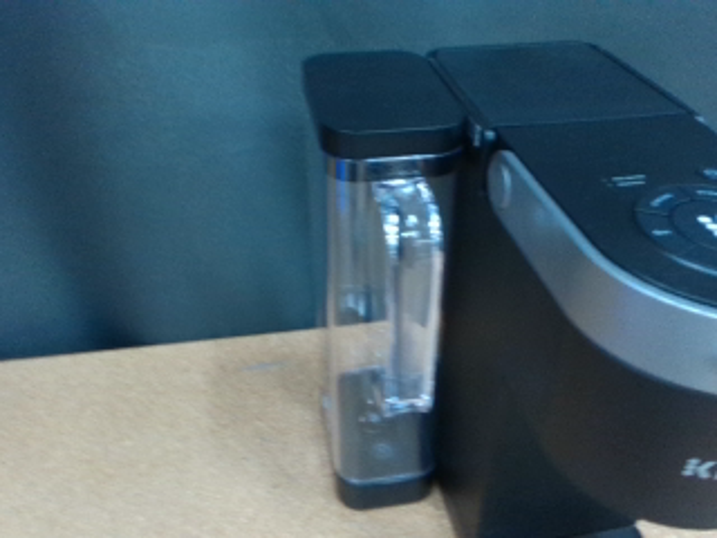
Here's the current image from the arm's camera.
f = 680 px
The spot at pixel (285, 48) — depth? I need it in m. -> About 0.535 m.
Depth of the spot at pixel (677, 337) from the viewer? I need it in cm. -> About 23.7 cm.
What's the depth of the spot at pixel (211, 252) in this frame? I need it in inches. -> About 24.7 in.
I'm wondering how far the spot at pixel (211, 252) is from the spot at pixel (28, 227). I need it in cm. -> About 15.4 cm.
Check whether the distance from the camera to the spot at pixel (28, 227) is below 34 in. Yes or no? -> Yes.
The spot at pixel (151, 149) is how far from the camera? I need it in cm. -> About 56.4 cm.
